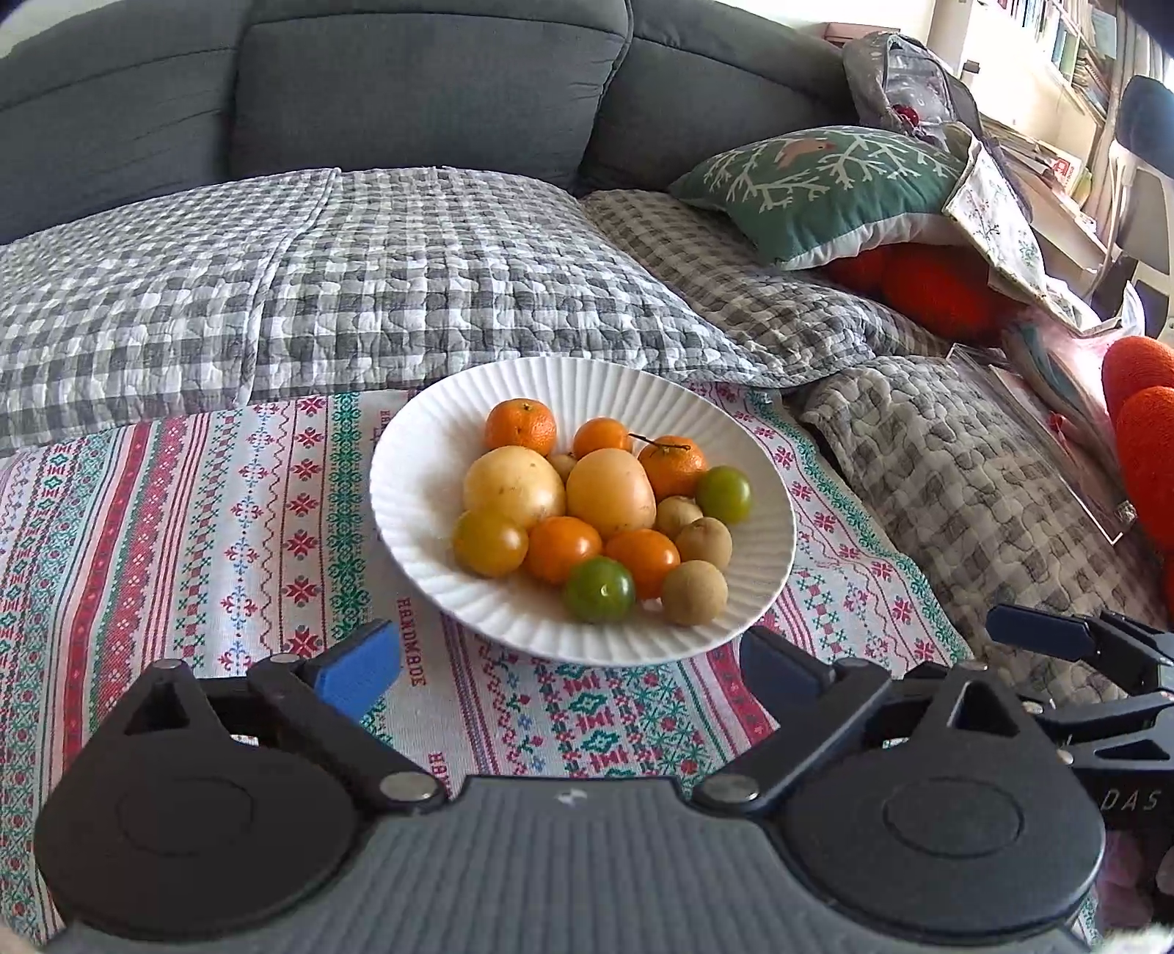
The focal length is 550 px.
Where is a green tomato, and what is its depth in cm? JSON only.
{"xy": [601, 588], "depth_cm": 20.7}
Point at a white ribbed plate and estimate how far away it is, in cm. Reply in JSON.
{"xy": [425, 452], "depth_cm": 27.4}
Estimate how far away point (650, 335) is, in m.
0.38
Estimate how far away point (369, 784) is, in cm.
6.0
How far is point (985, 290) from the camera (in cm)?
43.9
